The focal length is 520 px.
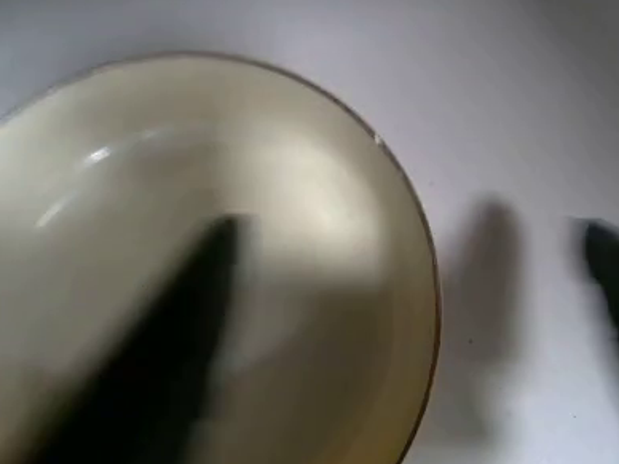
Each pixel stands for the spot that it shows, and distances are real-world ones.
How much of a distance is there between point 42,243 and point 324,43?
0.107m

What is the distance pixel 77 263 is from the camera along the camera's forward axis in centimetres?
16.0

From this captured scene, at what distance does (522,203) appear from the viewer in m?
0.147

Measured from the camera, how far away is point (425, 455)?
0.134 metres

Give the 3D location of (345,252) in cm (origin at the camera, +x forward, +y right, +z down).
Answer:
(14.8, 1.1, 0.6)

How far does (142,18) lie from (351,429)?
6.17 inches

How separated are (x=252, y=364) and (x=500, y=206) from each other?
0.277 ft

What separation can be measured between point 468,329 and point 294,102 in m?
0.080

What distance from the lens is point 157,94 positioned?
0.155 metres

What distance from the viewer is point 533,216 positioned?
0.475ft

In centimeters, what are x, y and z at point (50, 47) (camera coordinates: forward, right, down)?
(19.6, -9.0, -6.5)

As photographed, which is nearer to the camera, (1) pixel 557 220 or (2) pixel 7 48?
(1) pixel 557 220

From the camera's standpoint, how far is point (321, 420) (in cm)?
14.0

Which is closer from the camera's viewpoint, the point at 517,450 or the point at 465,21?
the point at 517,450

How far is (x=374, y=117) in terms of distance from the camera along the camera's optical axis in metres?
0.165

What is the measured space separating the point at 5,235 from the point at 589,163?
0.561ft

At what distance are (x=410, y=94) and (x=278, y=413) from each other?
0.104 meters

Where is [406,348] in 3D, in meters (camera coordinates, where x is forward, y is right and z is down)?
(0.139, 0.027, 0.032)

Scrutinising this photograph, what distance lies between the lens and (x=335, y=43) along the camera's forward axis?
0.175m

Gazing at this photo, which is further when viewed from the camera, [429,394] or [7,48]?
[7,48]

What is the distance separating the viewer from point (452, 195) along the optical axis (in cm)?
15.2
